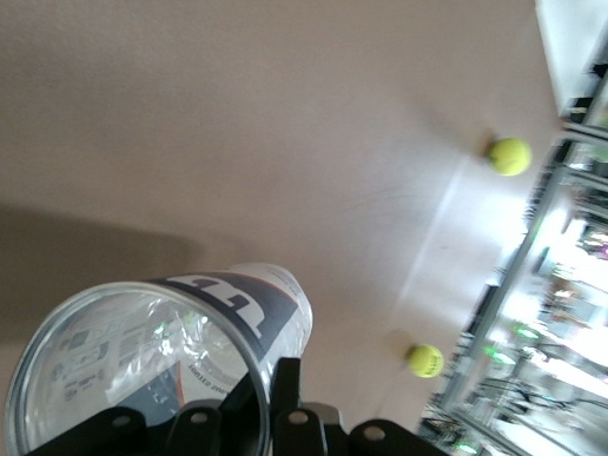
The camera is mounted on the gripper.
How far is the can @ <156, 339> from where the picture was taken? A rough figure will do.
Approximately 22 centimetres.

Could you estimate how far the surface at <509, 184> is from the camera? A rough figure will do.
Its depth is about 107 centimetres.

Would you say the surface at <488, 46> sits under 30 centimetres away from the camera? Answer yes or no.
no

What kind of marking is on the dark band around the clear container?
The dark band has large white lettering on it.

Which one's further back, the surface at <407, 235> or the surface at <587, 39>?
It's the surface at <587, 39>.

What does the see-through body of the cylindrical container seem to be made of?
Clear plastic

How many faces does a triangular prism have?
Five faces

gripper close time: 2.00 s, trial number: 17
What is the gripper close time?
The gripper close time is 2.00 s.

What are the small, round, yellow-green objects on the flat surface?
They look like tennis balls.

